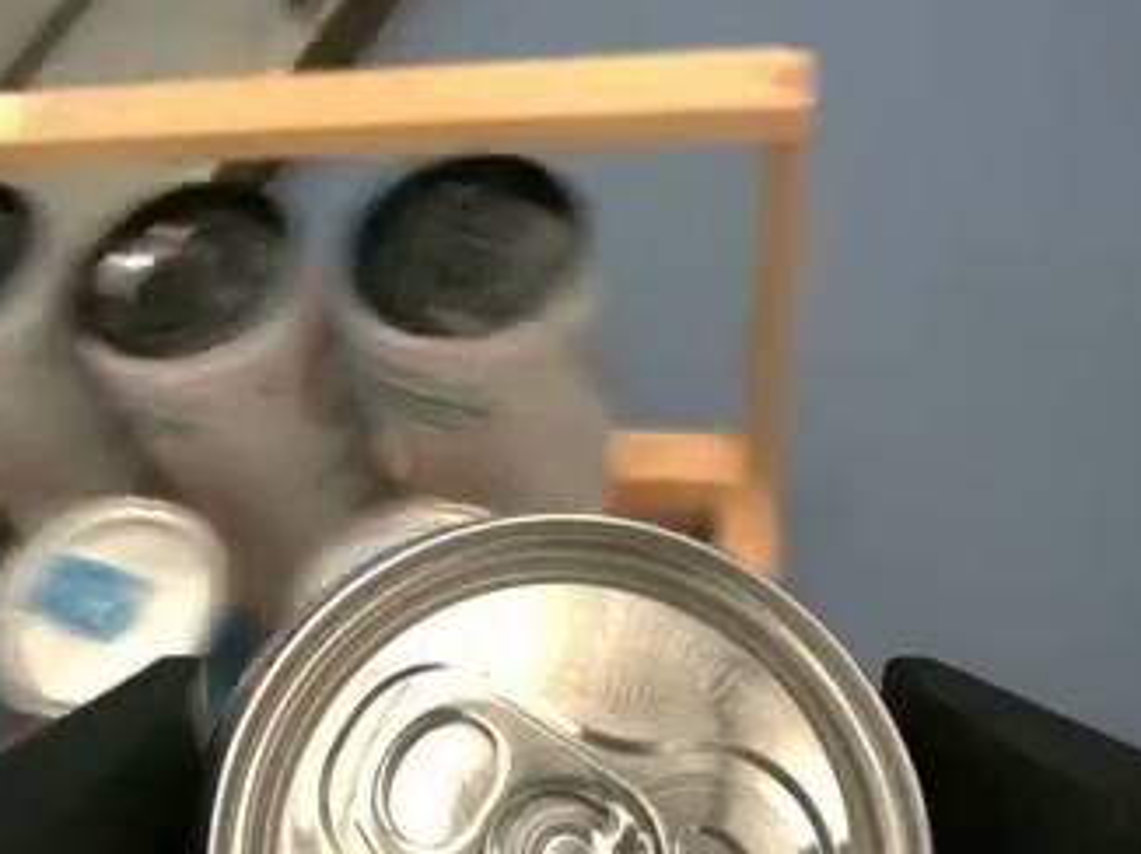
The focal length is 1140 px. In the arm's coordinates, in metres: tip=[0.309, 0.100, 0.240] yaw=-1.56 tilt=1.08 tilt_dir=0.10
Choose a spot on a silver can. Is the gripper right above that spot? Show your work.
Silver can: at (565, 820)
Going straight down, the gripper lands at: (549, 712)
Offset right in the picture ≈ 0.001 m
Offset up in the picture ≈ -0.013 m
Picture right, in the arm's axes = (cos(yaw), sin(yaw)) = (cos(-1.56), sin(-1.56)) = (0.011, -1.000)
Picture up, in the arm's axes = (-sin(yaw), cos(yaw)) = (1.000, 0.011)
Move = offset right · picture right + offset up · picture up = 0.001 · (0.011, -1.000) + (-0.013) · (1.000, 0.011) = (-0.013, -0.001) m
Target = tip + move = (0.309, 0.100) + (-0.013, -0.001) = (0.296, 0.099) m
Distance to move = √((-0.013)² + (-0.001)²) = 0.013 m
Lined up (within 0.02 m)? 0.013 < 0.02, so yes
